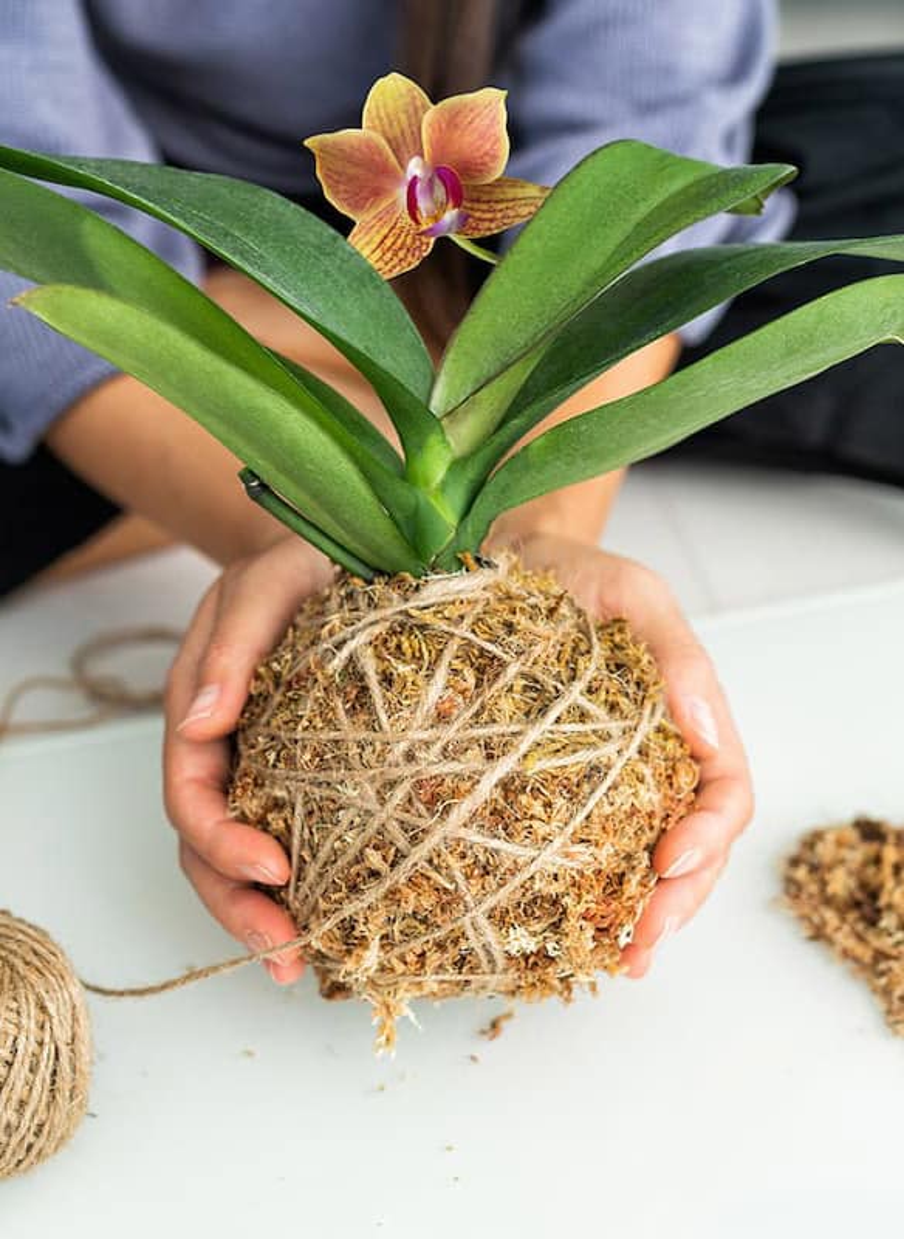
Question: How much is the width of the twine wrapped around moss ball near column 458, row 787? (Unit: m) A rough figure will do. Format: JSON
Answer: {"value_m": 0.13}

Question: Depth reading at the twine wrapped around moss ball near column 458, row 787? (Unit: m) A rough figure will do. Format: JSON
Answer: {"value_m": 0.58}

